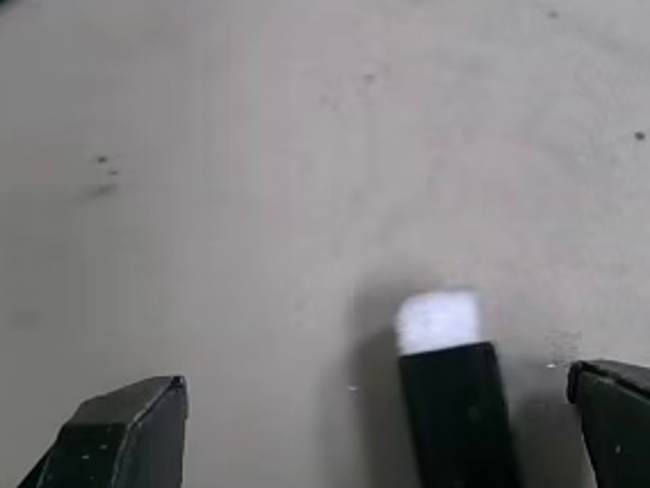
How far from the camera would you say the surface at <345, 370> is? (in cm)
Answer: 11.4 centimeters
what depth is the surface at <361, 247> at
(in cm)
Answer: 11.8 centimeters
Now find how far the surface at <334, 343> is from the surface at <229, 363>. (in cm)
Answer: 1.4 centimeters
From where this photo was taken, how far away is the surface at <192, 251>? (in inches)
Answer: 4.7 inches
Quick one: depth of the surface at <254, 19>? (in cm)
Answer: 12.9 centimeters
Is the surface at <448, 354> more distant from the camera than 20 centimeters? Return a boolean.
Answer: False
